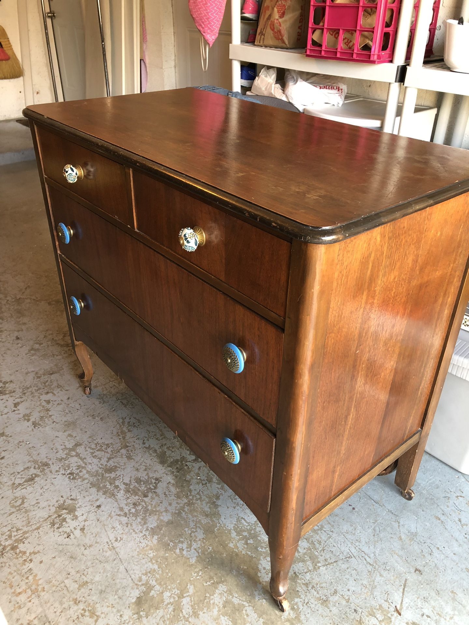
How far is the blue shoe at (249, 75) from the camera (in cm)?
233.0
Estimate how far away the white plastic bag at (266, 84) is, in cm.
199.7
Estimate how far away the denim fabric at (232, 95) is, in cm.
171.9
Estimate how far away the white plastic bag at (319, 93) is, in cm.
183.7
